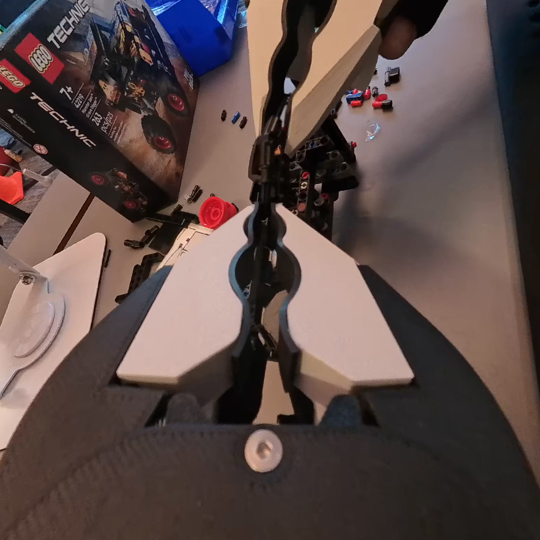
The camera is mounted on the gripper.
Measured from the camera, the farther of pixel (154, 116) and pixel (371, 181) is pixel (154, 116).
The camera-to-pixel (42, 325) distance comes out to 34.2 centimetres.
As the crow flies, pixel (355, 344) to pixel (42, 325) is 38.4 centimetres.
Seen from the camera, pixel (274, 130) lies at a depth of 13.7 centimetres.
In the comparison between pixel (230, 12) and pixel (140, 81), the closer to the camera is pixel (140, 81).
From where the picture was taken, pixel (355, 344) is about 7.3 centimetres away.
